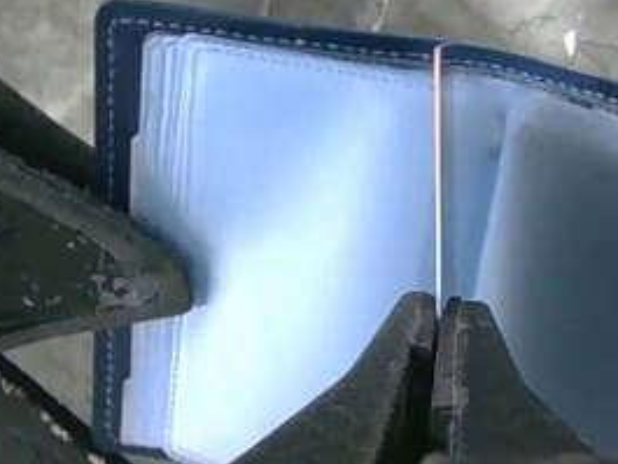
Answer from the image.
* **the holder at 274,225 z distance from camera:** 201 millimeters
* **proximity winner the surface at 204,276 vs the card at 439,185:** the card at 439,185
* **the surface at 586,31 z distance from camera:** 182 millimeters
